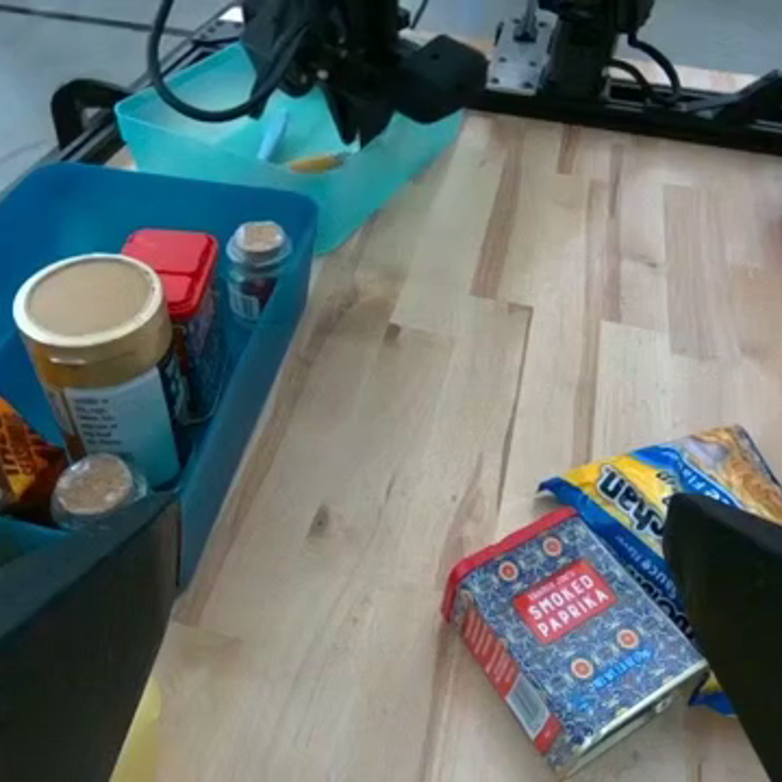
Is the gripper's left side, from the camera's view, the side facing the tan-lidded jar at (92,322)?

yes

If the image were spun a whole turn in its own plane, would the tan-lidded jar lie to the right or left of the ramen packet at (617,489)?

left

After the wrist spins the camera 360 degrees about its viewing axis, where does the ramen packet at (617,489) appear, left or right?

right

